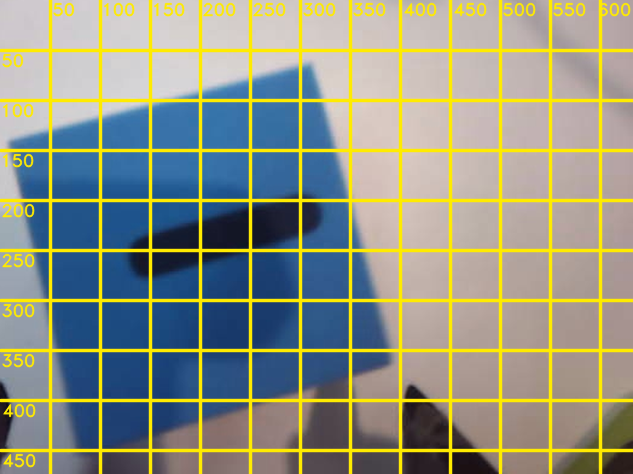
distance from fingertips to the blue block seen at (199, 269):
2.6 cm
